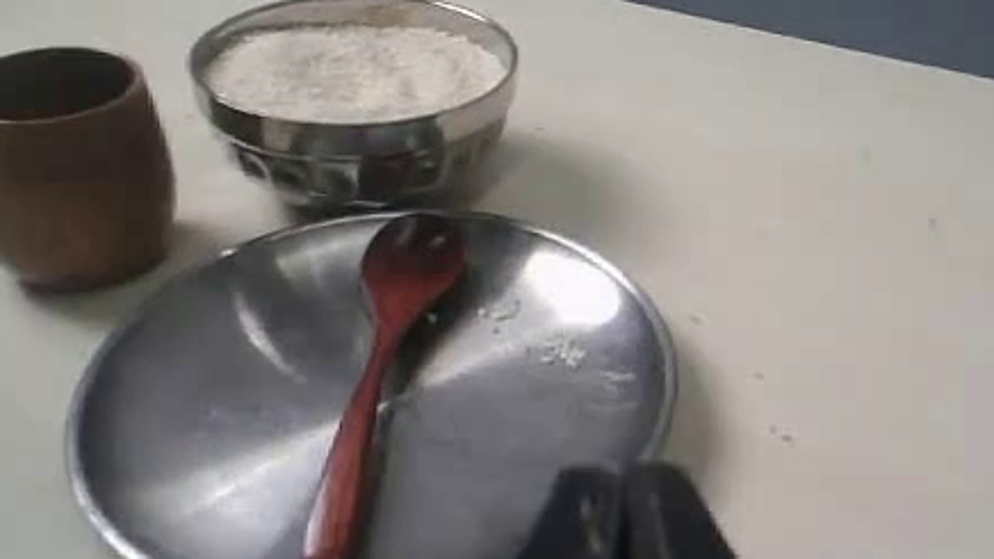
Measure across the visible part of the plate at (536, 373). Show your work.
Real size ≈ 19.5 cm
Opposite edges: (69, 468), (672, 361)
Size in the image = sqrt((672 - 69)^2 + (468 - 361)^2) = 612 px
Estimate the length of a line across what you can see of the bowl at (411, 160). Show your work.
Real size ≈ 12.5 cm
Opposite edges: (199, 102), (511, 102)
Size in the image = 511 - 199 = 312 px
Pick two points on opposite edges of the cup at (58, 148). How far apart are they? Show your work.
Real size ≈ 9.5 cm
Opposite edges: (39, 51), (86, 286)
Size in the image = sqrt((86 - 39)^2 + (286 - 51)^2) = 240 px
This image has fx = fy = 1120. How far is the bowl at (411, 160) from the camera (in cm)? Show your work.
Distance = focal length * real size / size in the image = 1120 * 12.5 / 312 = 44.9 cm
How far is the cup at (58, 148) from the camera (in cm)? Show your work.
Distance = focal length * real size / size in the image = 1120 * 9.5 / 240 = 44.3 cm
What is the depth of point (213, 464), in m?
0.37
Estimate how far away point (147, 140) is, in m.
0.42
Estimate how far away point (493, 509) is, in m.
0.35
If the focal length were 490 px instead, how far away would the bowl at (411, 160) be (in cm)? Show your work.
Distance = focal length * real size / size in the image = 490 * 12.5 / 312 = 19.6 cm
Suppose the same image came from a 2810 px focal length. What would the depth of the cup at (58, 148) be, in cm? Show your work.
Distance = focal length * real size / size in the image = 2810 * 9.5 / 240 = 111.2 cm
